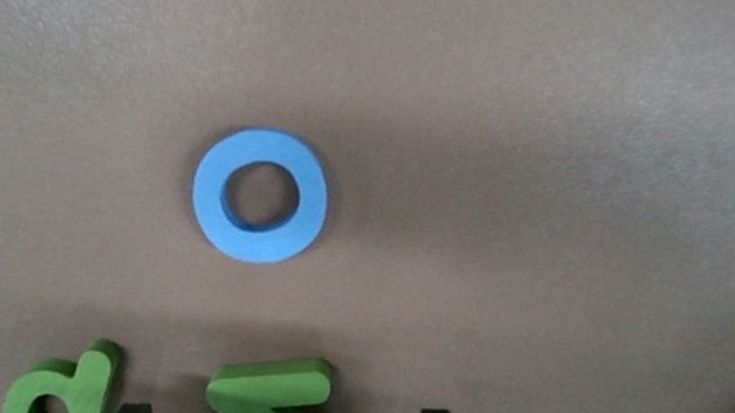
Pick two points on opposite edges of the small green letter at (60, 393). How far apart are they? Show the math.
Physical size ≈ 2.4 cm
Opposite edges: (15, 381), (105, 406)
Apparent size = √((105 − 15)² + (406 − 381)²) = 93 px
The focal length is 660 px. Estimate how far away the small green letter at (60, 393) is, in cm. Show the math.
Distance = focal length × physical size / apparent size = 660 × 2.4 / 93 = 17.0 cm
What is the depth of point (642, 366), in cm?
17.8
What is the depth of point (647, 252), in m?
0.172
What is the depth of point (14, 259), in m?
0.167
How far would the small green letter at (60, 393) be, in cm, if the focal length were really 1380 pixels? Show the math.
Distance = focal length × physical size / apparent size = 1380 × 2.4 / 93 = 35.6 cm
